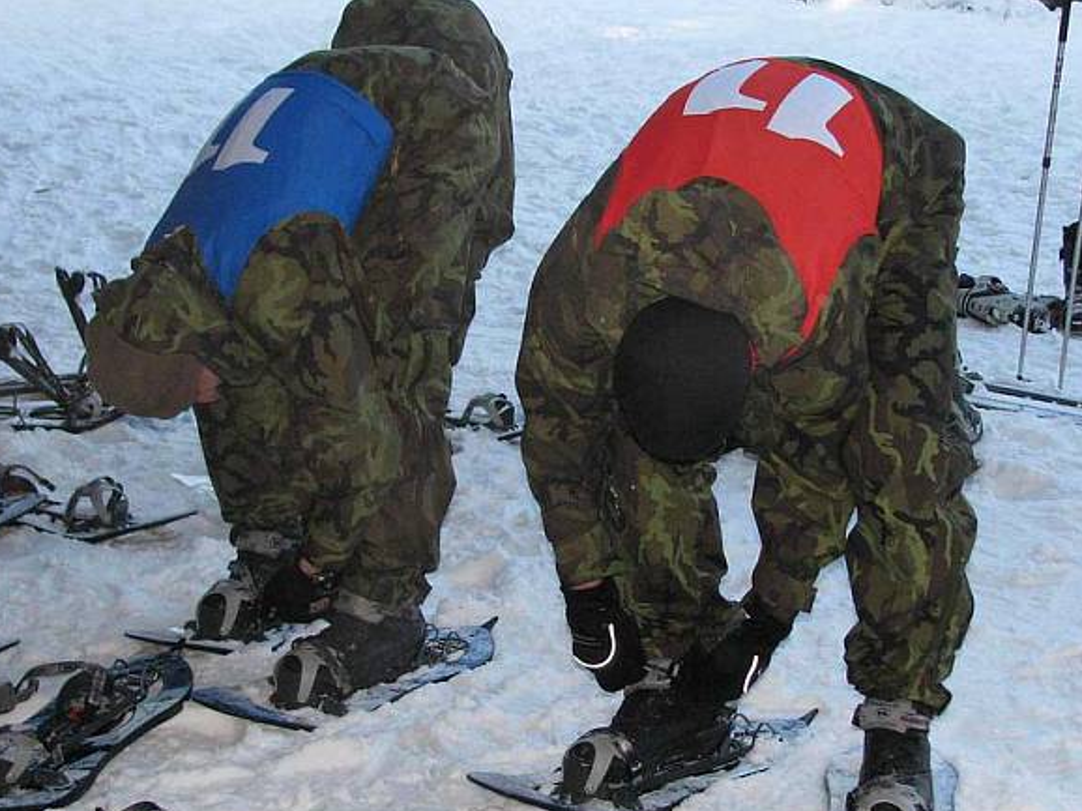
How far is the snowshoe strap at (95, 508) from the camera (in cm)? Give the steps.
Endpoints: (60, 513), (131, 513)
Physical size ≈ 19.6 cm
Apparent size = 131 − 60 = 71 px
Focal length ≈ 1560 px
Distance = focal length × physical size / apparent size = 1560 × 19.6 / 71 = 430.6 cm
